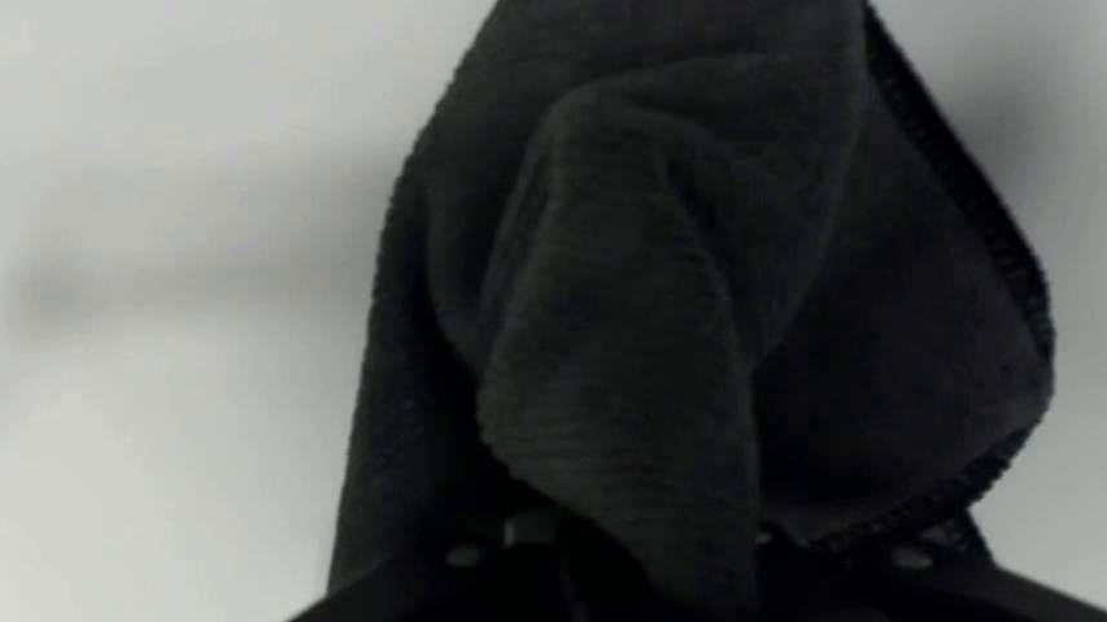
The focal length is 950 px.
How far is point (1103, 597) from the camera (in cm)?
18.2
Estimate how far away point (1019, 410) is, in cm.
13.8
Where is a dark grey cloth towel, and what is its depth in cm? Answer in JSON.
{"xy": [709, 339], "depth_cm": 11.3}
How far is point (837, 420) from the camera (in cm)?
14.0
